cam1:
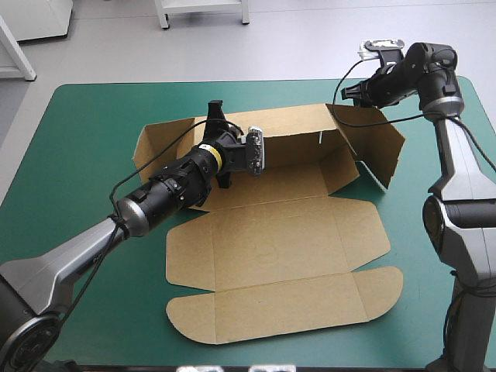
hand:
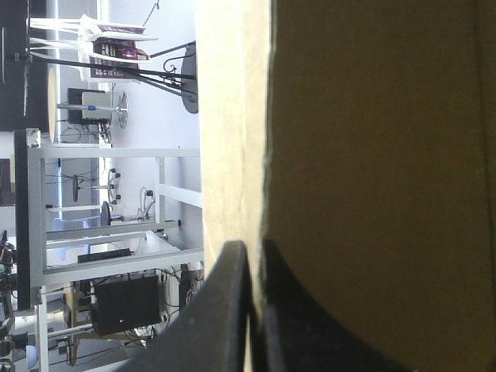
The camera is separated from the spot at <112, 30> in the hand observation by 2.4 m.
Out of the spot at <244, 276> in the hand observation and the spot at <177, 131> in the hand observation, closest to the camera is the spot at <244, 276> in the hand observation.
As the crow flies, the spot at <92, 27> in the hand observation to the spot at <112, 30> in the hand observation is 0.1 m.
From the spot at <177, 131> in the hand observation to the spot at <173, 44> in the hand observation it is 0.7 m.
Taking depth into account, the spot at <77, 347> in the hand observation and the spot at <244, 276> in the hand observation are 3.9 m apart.
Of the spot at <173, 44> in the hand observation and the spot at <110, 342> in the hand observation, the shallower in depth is the spot at <173, 44> in the hand observation.
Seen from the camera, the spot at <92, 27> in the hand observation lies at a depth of 2.4 m.
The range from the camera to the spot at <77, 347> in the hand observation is 3.5 m.
